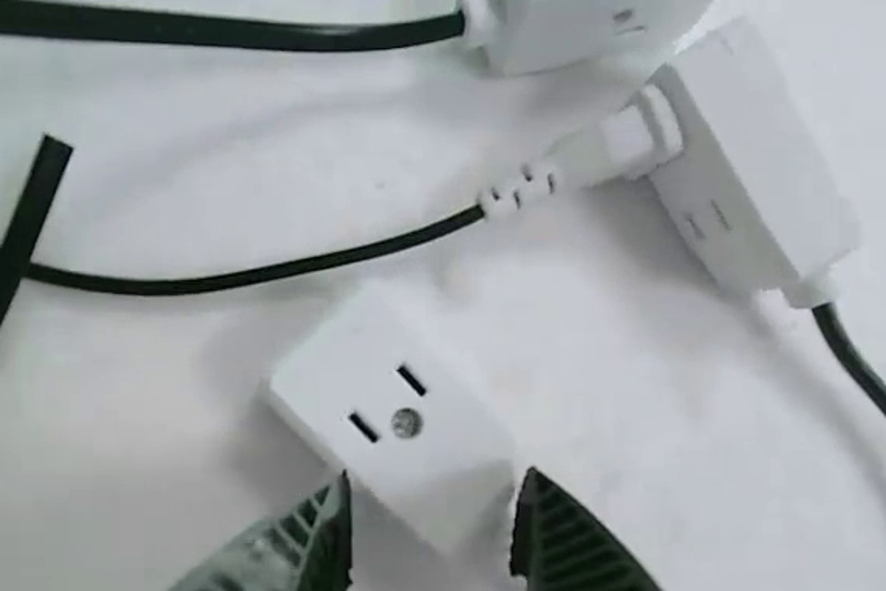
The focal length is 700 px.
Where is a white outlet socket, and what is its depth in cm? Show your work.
Position in the image: (391, 409)
Opposite edges: (312, 334), (489, 517)
Size in pixels = √((489 − 312)² + (517 − 334)²) = 255 px
Actual size ≈ 5.0 cm
Depth = focal length × actual size / size in pixels = 700 × 5.0 / 255 = 13.7 cm
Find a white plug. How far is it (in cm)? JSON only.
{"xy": [623, 138], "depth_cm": 14.7}
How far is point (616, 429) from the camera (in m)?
0.159
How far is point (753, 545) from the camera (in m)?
0.159
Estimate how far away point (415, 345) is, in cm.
13.6
